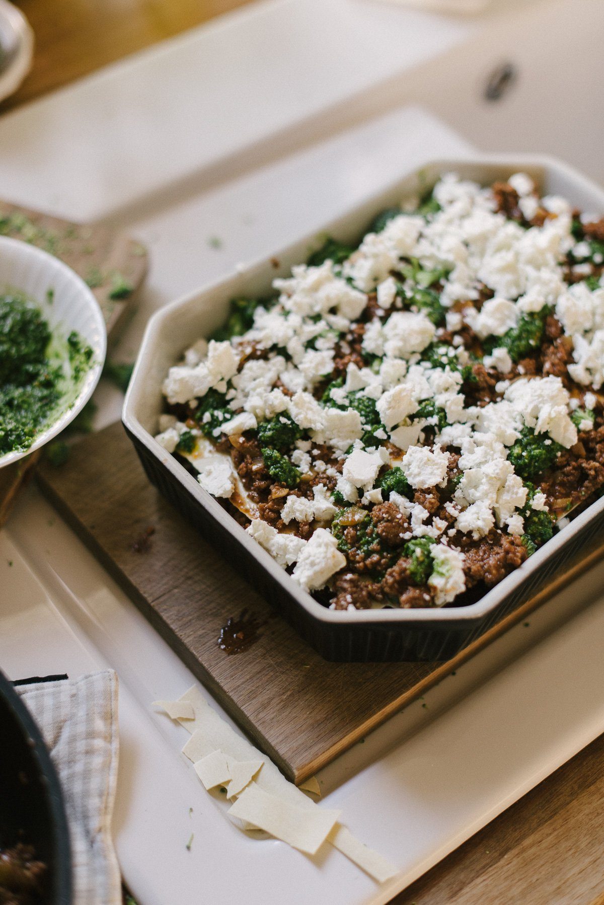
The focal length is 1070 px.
### The wooden board edge at 166,631 is how far from the camera in centimeters? Roughly is fine.
about 53 cm

